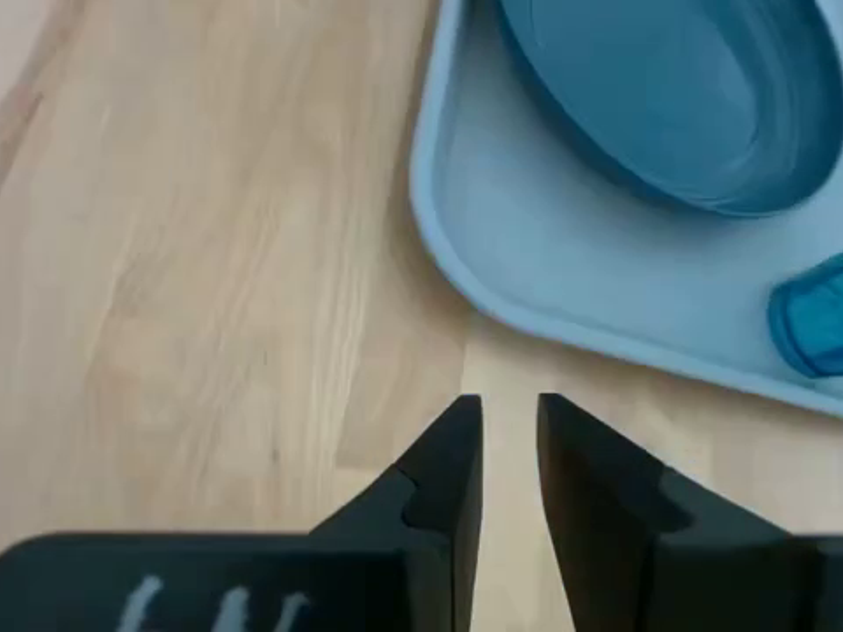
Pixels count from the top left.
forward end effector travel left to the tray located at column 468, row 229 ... 166 mm
